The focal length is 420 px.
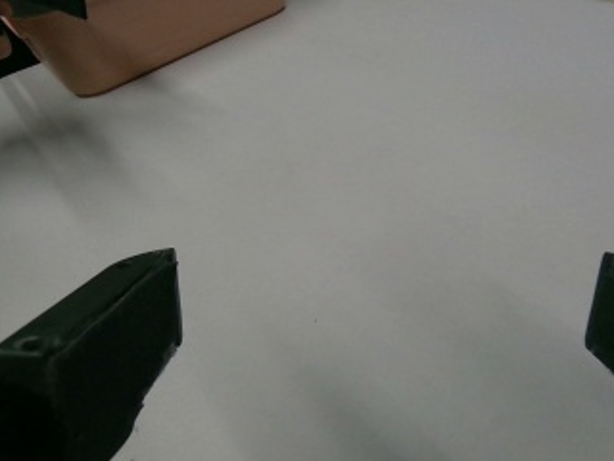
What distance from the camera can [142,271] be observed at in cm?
8.0

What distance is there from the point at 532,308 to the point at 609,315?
0.341 ft

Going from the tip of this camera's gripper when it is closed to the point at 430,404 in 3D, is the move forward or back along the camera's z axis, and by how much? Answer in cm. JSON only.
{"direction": "forward", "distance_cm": 4.2}

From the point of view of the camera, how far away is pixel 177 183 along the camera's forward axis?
0.288 metres

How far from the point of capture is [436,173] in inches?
9.36

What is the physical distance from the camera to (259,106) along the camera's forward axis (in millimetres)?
335

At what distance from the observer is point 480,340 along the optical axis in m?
0.165

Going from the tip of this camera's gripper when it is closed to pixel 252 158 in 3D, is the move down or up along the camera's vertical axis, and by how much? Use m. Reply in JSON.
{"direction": "up", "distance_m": 0.056}

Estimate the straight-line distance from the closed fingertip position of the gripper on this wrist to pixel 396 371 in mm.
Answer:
76

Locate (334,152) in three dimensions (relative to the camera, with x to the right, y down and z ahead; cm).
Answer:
(1.9, -5.1, 27.4)

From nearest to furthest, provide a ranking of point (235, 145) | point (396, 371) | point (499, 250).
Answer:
point (396, 371), point (499, 250), point (235, 145)

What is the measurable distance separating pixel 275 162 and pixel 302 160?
19 mm

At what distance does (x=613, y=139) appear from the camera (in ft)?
0.739

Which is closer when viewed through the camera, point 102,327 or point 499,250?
point 102,327

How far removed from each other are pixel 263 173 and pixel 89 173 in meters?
0.140

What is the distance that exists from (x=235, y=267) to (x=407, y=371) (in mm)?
105

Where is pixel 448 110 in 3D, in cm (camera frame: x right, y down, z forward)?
(9.7, -8.2, 27.9)

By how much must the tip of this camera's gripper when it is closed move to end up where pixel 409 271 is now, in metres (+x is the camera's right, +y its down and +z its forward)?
(0.031, 0.013, 0.085)

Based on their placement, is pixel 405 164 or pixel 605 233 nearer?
pixel 605 233

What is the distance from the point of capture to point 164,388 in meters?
0.184

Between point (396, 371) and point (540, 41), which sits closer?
point (396, 371)

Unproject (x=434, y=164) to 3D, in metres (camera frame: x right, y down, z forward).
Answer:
(0.077, -0.040, 0.244)

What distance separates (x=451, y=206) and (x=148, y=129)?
25.2 centimetres

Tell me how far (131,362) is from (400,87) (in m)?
0.289

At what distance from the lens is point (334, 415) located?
0.522ft

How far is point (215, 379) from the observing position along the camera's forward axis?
0.182 metres

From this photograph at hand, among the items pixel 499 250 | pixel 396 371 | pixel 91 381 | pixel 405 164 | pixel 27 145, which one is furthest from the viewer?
pixel 27 145
